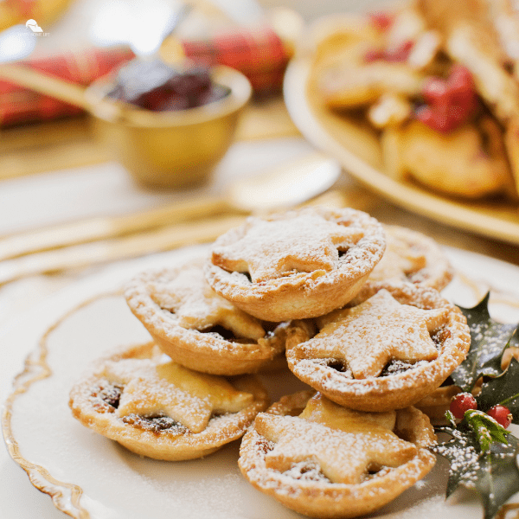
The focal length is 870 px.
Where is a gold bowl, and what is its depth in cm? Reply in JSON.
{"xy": [172, 135], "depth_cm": 47.5}
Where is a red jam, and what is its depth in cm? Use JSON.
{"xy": [165, 86], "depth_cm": 48.6}
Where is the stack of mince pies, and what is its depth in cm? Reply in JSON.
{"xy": [305, 328], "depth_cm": 29.8}
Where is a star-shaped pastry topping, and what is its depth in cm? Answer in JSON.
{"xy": [335, 441], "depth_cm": 27.4}
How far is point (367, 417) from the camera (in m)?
0.282
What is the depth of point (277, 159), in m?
0.552
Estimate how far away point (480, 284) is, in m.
0.364
